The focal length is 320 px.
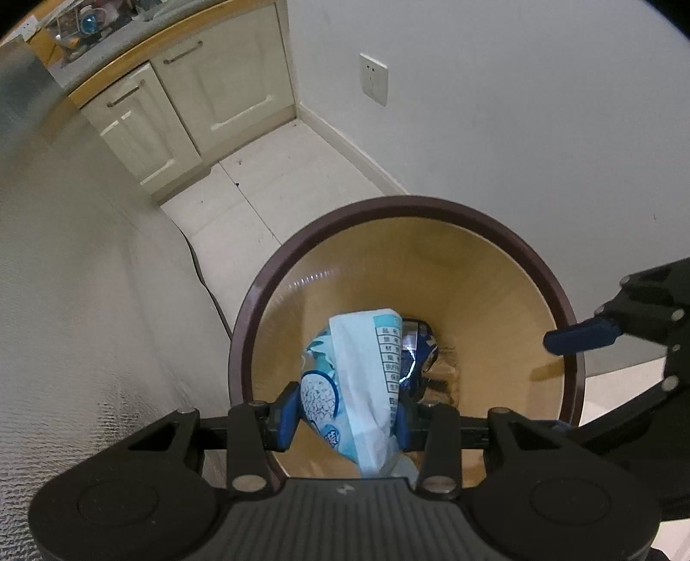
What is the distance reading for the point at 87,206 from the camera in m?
0.32

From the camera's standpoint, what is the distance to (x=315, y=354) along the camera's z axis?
13.0cm

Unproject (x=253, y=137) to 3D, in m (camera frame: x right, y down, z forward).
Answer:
(-0.293, -0.572, 0.902)

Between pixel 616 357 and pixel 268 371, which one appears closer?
pixel 268 371

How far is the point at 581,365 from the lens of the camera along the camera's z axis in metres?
0.18

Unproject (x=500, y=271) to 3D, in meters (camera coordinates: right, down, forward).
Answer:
(0.128, -0.035, 0.240)

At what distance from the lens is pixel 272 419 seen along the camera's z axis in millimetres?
100

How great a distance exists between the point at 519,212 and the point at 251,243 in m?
0.63

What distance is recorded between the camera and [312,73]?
69.4cm

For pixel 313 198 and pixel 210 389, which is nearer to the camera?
pixel 210 389

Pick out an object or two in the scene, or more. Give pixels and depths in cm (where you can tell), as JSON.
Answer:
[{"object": "socket", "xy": [373, 78], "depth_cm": 53.7}, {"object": "dark cable", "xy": [207, 285]}, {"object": "crushed blue can", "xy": [416, 350], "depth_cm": 39.5}, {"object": "light-blue snack bag", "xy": [358, 380], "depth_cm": 11.4}, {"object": "tiled floor", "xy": [276, 186], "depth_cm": 85.4}]

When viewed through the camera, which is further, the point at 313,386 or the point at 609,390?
the point at 609,390

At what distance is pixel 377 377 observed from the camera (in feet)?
0.38

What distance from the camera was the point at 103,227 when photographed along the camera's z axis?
0.35 meters

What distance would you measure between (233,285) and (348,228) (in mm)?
602

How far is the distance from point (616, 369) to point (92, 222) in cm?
89.0

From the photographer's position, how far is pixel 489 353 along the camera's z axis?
0.31m

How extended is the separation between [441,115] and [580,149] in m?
0.27
